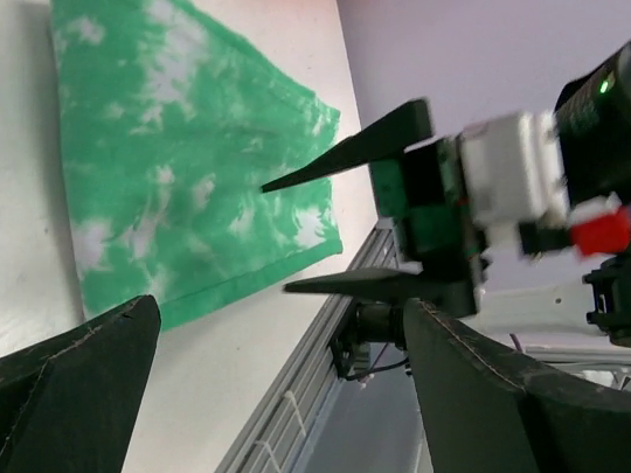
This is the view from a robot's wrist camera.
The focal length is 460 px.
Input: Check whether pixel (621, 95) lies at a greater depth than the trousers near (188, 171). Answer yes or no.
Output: No.
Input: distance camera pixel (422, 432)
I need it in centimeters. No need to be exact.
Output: ~114 cm.
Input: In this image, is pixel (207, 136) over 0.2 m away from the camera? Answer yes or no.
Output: Yes.
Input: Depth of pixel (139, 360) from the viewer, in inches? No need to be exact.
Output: ~5 in.
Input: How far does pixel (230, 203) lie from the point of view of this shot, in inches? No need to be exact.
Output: ~15 in.
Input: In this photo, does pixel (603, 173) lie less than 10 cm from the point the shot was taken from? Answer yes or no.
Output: No.
